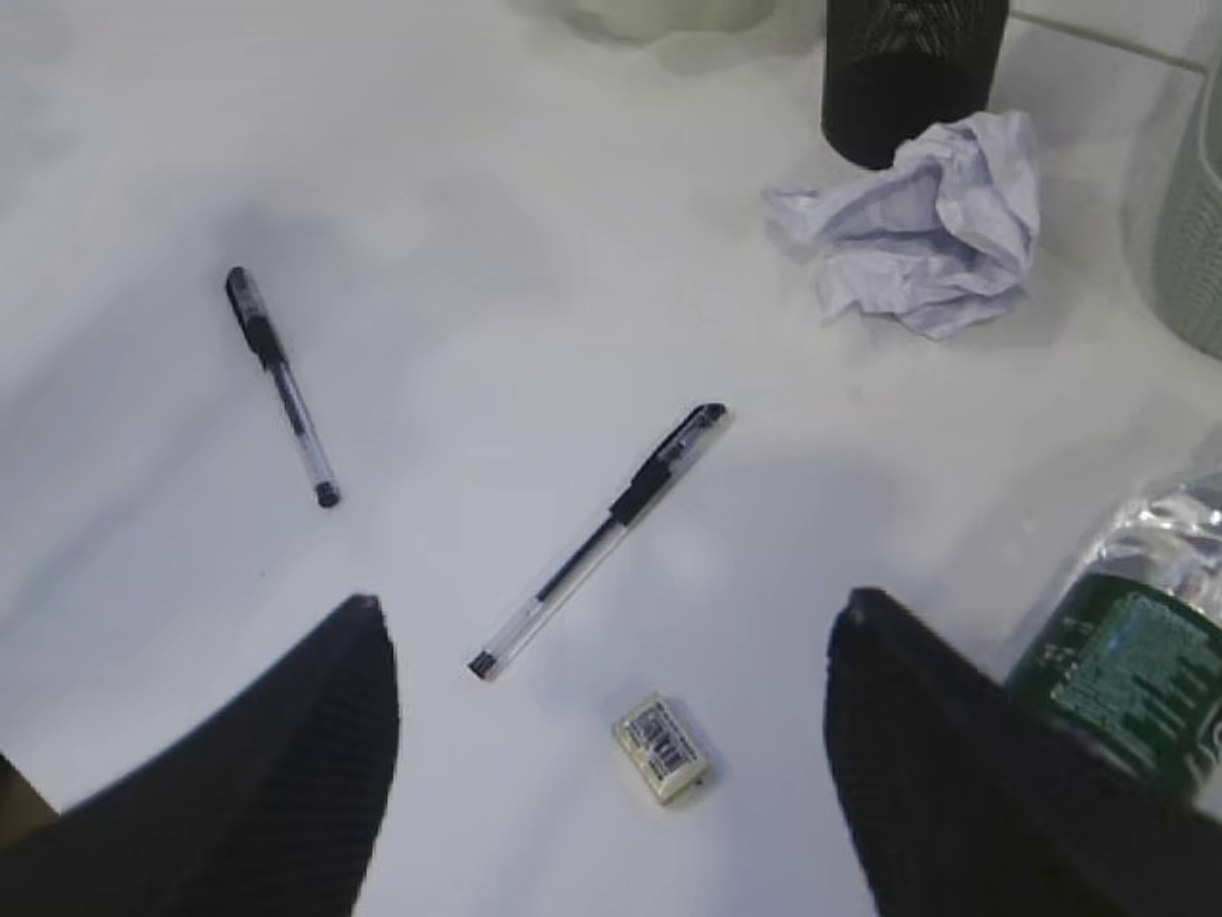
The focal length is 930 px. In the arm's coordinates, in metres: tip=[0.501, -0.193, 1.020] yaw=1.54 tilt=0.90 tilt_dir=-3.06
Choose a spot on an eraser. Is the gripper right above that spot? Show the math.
Eraser: pixel (659, 747)
Where the gripper would land: (689, 790)
Error right in the picture ≈ -0.009 m
Error up in the picture ≈ 0.014 m
Picture right, in the arm's axes = (cos(yaw), sin(yaw)) = (cos(1.54), sin(1.54)) = (0.031, 1.000)
Picture up, in the arm's axes = (-sin(yaw), cos(yaw)) = (-1.000, 0.031)
Move = error right × picture right + error up × picture up = -0.009 × (0.031, 1.000) + 0.014 × (-1.000, 0.031) = (-0.014, -0.009) m
New position = tip + move = (0.501, -0.193) + (-0.014, -0.009) = (0.487, -0.202) m
Distance to move = √((-0.014)² + (-0.009)²) = 0.017 m
Lined up (within 0.02 m)? 0.017 < 0.02, so yes
